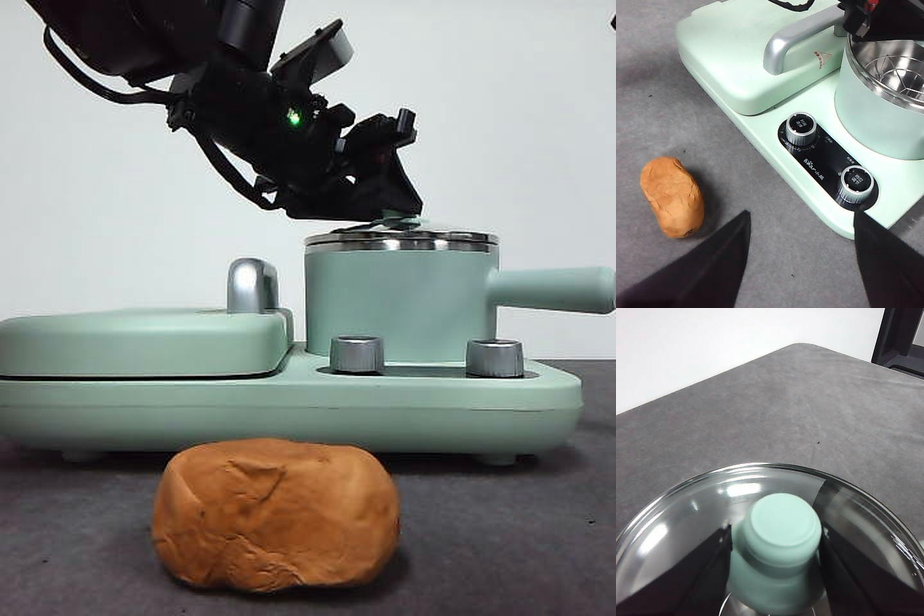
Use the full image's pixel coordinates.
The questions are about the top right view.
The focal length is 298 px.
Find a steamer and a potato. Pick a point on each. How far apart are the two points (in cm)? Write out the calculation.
Steamer: at (882, 122), depth ≈ 29.5 cm
Potato: at (672, 196), depth ≈ 30.1 cm
Offset across the image ≈ 22.2 cm
Depth offset = 30.1 - 29.5 = 0.6 cm
Total distance = sqrt(offset across the image^2 + depth offset^2) = sqrt(22.2^2 + 0.6^2) = 22.2 cm
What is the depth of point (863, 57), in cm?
34.7
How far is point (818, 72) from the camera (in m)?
0.375
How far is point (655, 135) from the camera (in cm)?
39.4
